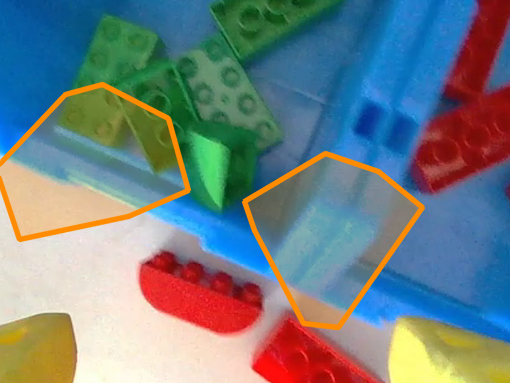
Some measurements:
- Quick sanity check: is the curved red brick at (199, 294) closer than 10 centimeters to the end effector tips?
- no
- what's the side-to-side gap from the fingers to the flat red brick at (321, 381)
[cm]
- 4.4 centimeters to the right
